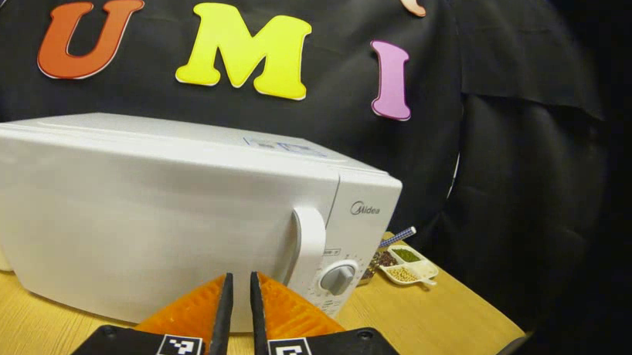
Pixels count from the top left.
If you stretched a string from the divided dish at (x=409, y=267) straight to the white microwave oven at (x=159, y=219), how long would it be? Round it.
47 centimeters

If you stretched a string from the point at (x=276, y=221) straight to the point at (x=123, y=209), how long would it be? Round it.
11 centimeters

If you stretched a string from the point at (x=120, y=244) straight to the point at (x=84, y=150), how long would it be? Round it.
8 centimeters

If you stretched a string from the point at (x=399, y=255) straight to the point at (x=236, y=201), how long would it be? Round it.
46 centimeters

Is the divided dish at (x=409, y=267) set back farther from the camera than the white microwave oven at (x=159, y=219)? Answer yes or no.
yes

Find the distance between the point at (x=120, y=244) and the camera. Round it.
13 centimeters

